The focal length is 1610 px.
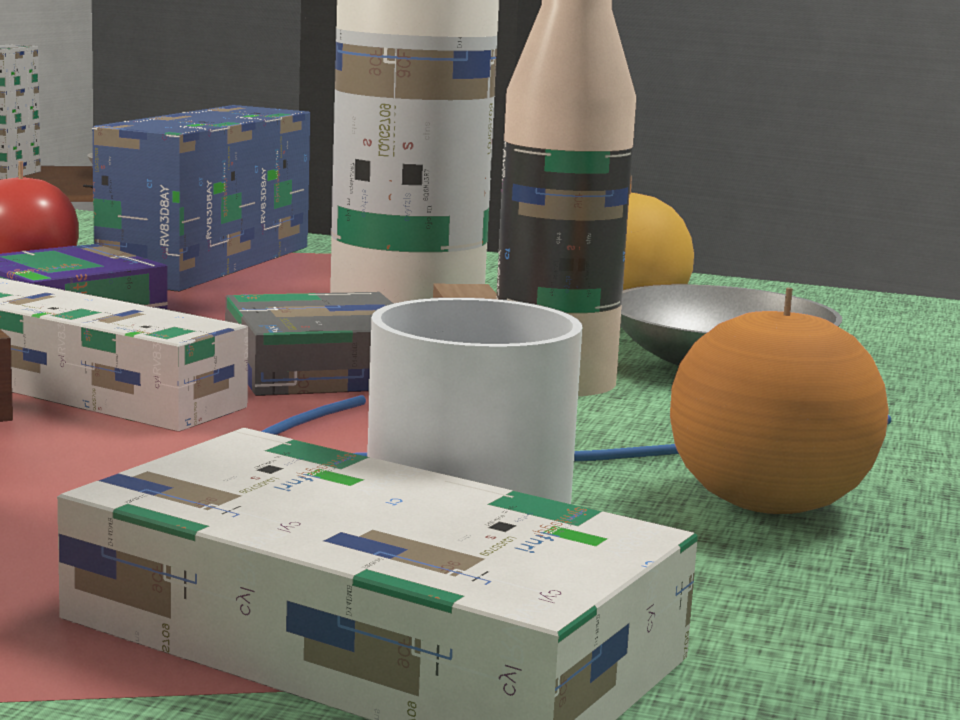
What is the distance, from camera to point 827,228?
126.00 inches

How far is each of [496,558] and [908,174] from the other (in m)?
2.813

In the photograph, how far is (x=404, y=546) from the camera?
17.55 inches

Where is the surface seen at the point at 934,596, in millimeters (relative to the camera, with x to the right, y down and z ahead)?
(151, 79, 535)

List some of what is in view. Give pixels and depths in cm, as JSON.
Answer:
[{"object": "mug", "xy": [477, 391], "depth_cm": 50.9}]

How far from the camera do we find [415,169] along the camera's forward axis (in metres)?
0.858

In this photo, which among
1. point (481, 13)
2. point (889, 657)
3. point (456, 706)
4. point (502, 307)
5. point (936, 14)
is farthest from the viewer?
point (936, 14)

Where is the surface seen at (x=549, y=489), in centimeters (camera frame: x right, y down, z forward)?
(2.3, 4.3, 53.0)

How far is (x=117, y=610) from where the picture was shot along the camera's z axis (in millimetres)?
470

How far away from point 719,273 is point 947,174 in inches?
20.04

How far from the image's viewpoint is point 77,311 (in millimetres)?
709

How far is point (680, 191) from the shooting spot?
10.967ft

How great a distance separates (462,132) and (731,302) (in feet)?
0.567

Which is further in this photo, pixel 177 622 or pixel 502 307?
pixel 502 307

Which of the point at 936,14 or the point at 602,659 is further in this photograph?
the point at 936,14

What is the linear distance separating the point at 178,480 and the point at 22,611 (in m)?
0.061

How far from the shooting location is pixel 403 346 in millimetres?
515

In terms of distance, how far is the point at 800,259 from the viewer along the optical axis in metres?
3.241
